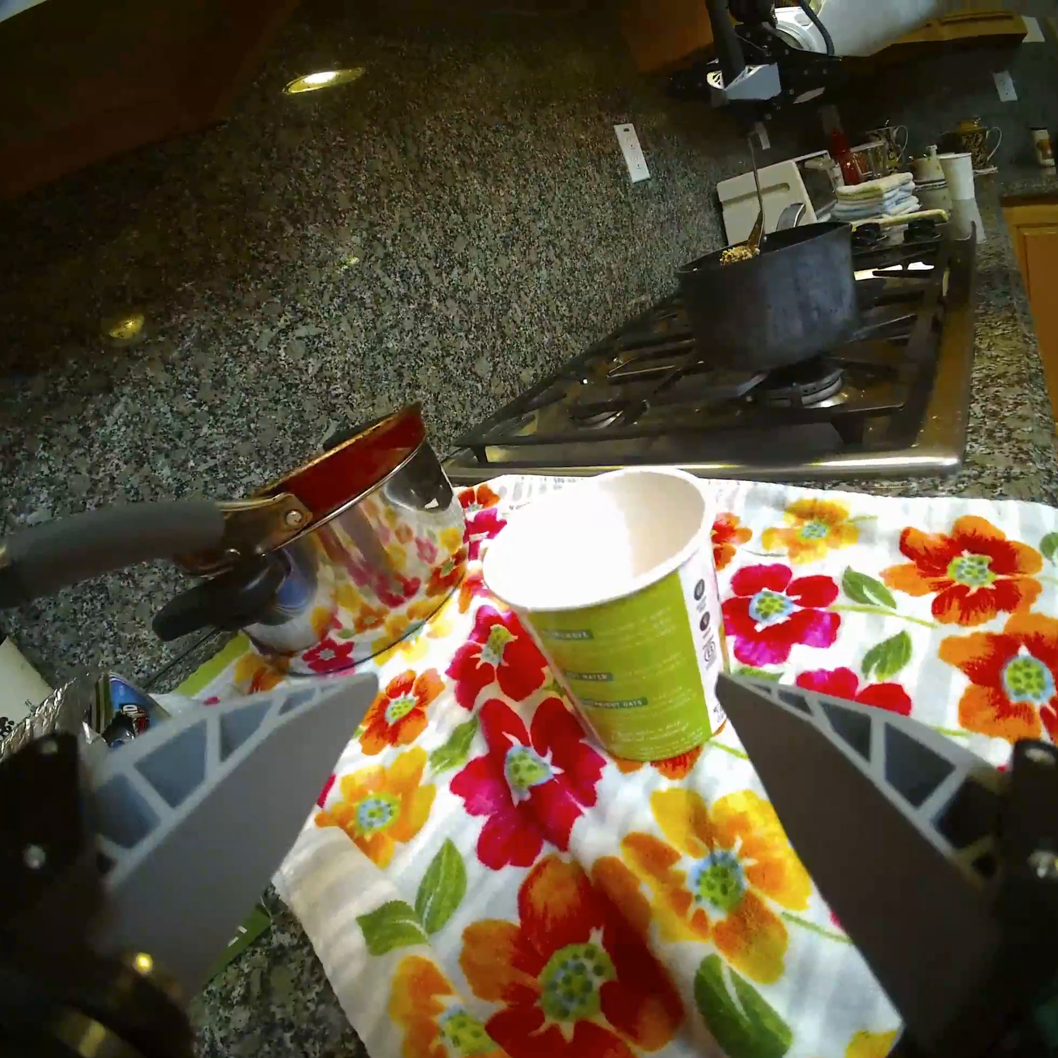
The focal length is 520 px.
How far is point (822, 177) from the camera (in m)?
1.121
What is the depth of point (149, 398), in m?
0.450
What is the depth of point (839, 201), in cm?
110.3
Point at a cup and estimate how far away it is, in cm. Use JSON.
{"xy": [605, 564], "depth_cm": 22.7}
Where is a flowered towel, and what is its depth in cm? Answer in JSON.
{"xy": [513, 896], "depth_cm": 17.9}
